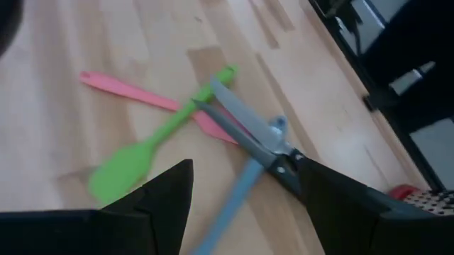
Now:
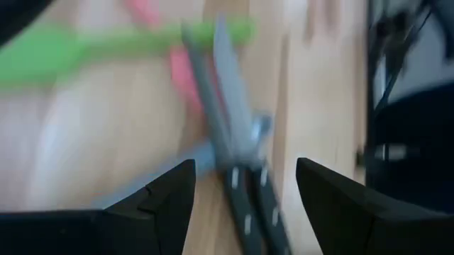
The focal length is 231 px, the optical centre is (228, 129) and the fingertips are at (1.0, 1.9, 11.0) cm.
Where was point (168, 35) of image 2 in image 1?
[187, 107]
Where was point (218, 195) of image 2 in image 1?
[278, 186]
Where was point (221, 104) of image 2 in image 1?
[243, 128]
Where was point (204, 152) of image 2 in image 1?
[253, 166]
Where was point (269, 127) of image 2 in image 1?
[284, 121]
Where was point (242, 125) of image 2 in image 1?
[265, 131]
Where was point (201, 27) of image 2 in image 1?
[202, 91]
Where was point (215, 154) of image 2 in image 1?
[259, 162]
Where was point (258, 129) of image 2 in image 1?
[277, 128]
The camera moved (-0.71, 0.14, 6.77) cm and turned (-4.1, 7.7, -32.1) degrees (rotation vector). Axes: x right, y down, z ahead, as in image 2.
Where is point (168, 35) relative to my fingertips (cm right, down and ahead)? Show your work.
Same point in image 1: (187, 107)
Lens distortion: small
With the camera's turn undone = (187, 107) rotated by (4.1, -7.7, 32.1) degrees = (179, 62)
Disparity in y = 62 - 35 = 27 px
Pixels from centre = 62 - 129 = -67 px
Depth = (focal length * move down - pixels from centre * move ahead) / disparity = (231 * 0.14 - (-67) * 6.77) / 27 = (32.34 - (-453.59)) / 27 = 485.93 / 27 = 18.0 cm
Right of the camera: about -4.7 cm
Down from the camera: about -7.5 cm
From the fingertips = (right, down, depth) - fingertips = (-4.7, -7.5, 18.0) - (1.0, 1.9, 11.0) = (-5.7, -9.4, 7.0) cm
Would the fingertips close on that exact spot? no
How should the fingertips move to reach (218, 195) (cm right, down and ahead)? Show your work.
Same point in image 1: (278, 186)
Lens distortion: small, but the parallax is too slight for a reliable depth
Depth: about 19.0 cm
Right of the camera = (x - centre x) * depth / focal length = (218 - 228) * 19.0 / 231 = -0.8 cm
Down from the camera = (y - centre y) * depth / focal length = (195 - 129) * 19.0 / 231 = 5.4 cm
From the fingertips = (right, down, depth) - fingertips = (-0.8, 5.4, 19.0) - (1.0, 1.9, 11.0) = (-1.8, 3.5, 8.0) cm
Would the fingertips close on that exact spot? no
